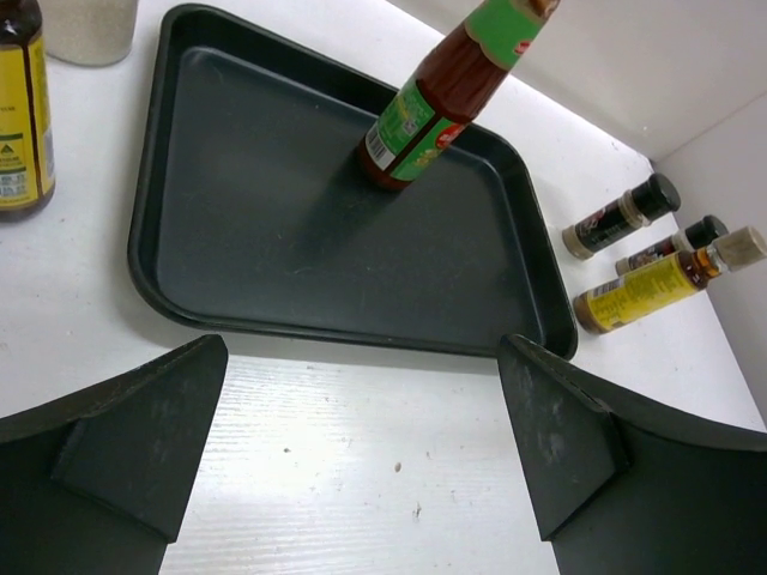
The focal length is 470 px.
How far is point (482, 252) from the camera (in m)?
0.409
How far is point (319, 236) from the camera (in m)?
0.317
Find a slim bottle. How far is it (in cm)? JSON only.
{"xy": [461, 72], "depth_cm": 28.8}
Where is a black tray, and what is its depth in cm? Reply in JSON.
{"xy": [261, 232], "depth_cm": 29.4}
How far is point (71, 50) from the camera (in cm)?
26.4
